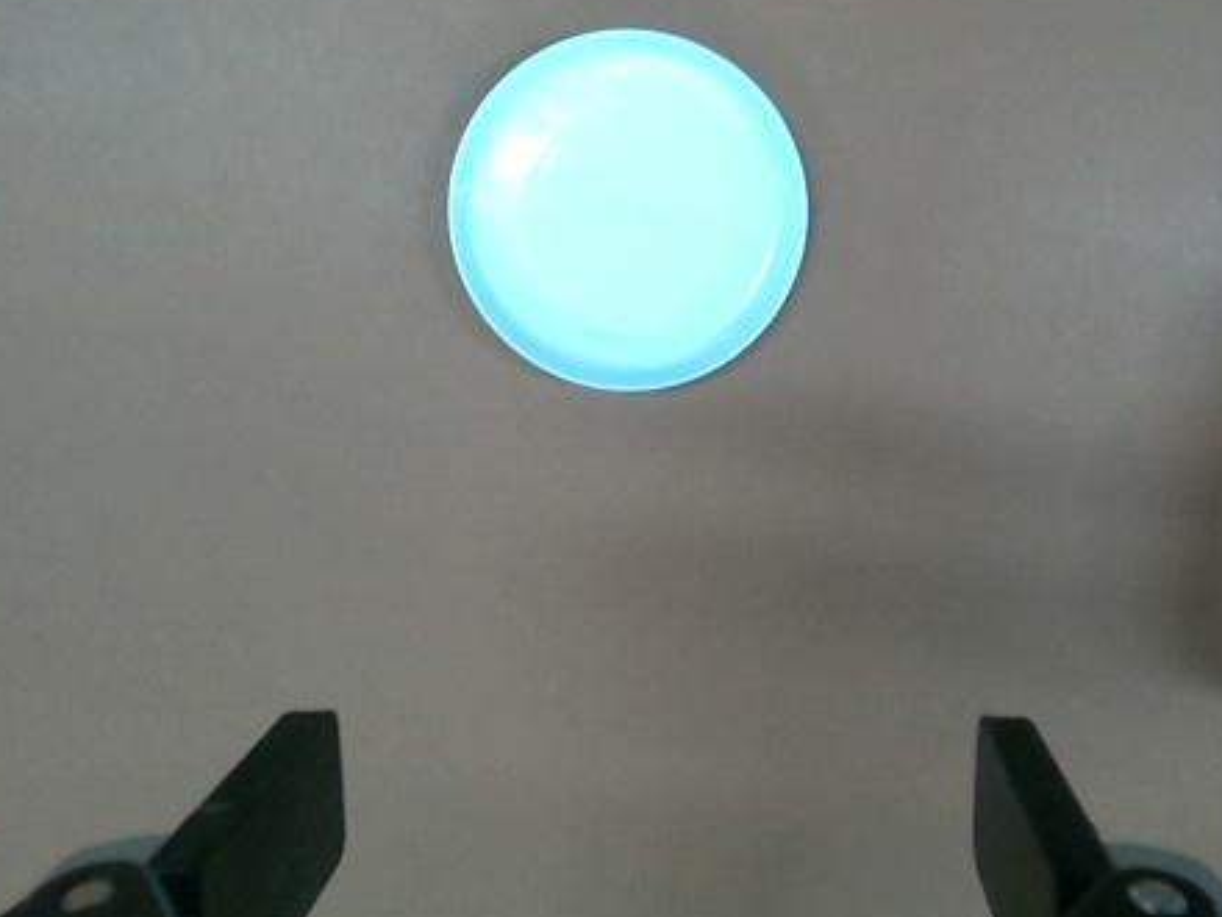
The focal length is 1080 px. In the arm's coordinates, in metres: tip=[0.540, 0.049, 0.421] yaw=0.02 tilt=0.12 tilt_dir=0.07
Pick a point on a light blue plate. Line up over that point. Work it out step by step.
Light blue plate: pixel (626, 176)
Where the gripper would land: (611, 422)
Offset right in the image ≈ 0.012 m
Offset up in the image ≈ 0.131 m
Image right, in the arm's axes = (cos(yaw), sin(yaw)) = (cos(0.02), sin(0.02)) = (1.000, 0.020)
Image up, in the arm's axes = (-sin(yaw), cos(yaw)) = (-0.020, 1.000)
Move = offset right × image right + offset up × image up = 0.012 × (1.000, 0.020) + 0.131 × (-0.020, 1.000) = (0.009, 0.131) m
New position = tip + move = (0.540, 0.049) + (0.009, 0.131) = (0.549, 0.180) m
Length of the move = √(0.009² + 0.131²) = 0.131 m
Lined up before moving (within 0.02 m)? 0.131 ≥ 0.02, so no
